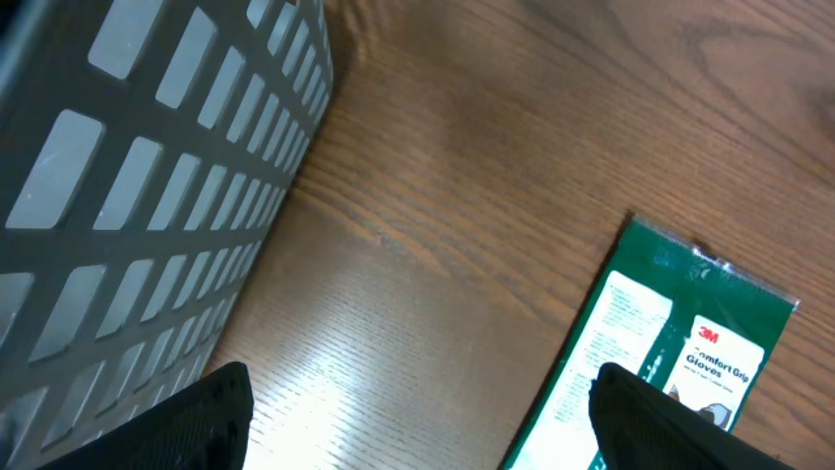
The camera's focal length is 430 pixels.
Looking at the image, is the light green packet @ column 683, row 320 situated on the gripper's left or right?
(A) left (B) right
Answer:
B
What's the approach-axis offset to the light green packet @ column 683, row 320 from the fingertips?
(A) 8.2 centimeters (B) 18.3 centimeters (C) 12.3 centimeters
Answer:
B
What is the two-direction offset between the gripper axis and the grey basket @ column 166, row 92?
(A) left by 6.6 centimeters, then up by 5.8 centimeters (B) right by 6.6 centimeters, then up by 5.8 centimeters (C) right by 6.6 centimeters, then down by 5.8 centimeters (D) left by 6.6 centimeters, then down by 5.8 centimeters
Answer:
A
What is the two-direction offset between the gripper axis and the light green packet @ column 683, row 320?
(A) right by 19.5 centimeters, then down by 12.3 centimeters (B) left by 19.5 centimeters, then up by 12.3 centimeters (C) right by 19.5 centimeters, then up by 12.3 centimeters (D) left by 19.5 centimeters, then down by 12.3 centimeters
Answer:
A
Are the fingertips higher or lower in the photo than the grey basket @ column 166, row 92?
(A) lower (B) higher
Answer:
A
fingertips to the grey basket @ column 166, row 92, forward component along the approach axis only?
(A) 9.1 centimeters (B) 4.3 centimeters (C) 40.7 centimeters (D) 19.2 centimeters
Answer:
B
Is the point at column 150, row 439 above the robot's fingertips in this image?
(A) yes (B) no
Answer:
B
